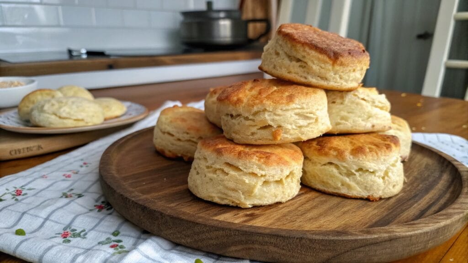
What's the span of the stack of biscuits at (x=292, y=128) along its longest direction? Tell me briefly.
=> Best guess, 16.0 centimetres.
